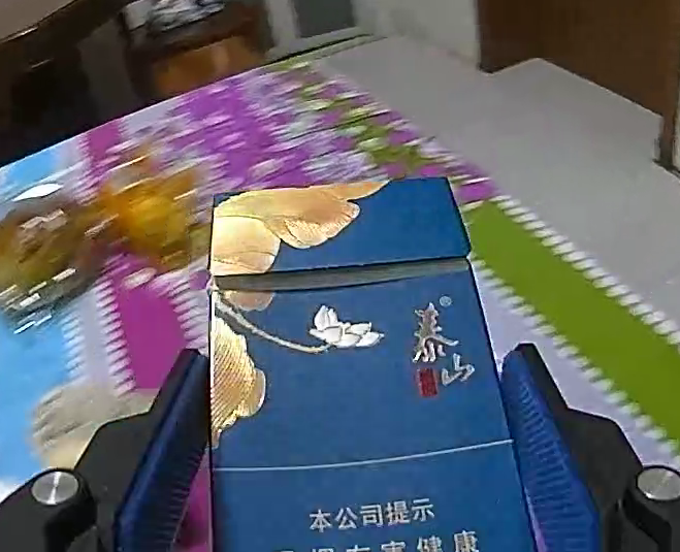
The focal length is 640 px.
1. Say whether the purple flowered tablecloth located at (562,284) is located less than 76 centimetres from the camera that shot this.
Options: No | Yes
Yes
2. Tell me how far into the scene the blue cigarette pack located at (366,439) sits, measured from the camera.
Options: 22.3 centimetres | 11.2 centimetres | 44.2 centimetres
11.2 centimetres
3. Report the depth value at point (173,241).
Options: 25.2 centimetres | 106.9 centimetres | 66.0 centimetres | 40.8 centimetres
40.8 centimetres
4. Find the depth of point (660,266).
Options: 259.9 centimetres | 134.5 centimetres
134.5 centimetres
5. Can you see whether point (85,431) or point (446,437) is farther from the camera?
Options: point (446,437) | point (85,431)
point (85,431)
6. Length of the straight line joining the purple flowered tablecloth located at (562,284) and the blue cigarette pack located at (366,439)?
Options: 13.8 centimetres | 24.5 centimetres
24.5 centimetres
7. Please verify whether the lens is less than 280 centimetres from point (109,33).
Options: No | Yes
Yes
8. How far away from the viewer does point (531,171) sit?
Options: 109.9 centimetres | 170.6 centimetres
170.6 centimetres
